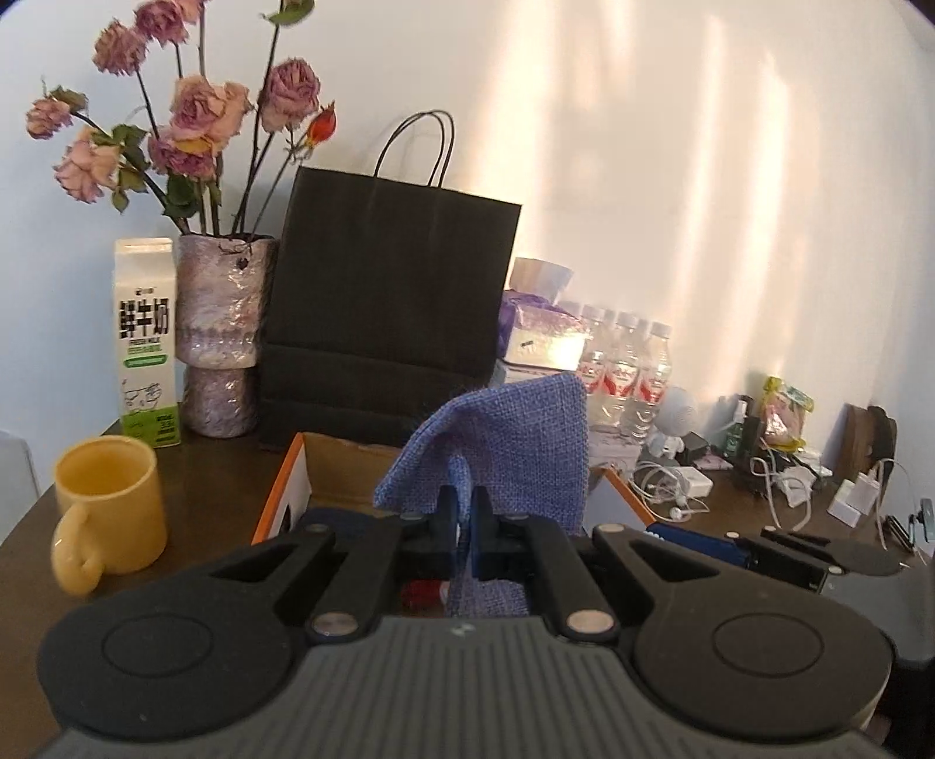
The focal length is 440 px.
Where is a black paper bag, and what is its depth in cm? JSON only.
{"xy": [385, 315], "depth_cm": 46.7}
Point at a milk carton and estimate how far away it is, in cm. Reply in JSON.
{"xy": [146, 345], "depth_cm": 37.0}
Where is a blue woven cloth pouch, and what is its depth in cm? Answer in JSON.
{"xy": [515, 449], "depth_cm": 14.9}
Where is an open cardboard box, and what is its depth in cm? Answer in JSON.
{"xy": [345, 460], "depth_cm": 40.8}
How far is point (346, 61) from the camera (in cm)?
44.3
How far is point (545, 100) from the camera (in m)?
0.509
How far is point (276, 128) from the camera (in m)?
0.326
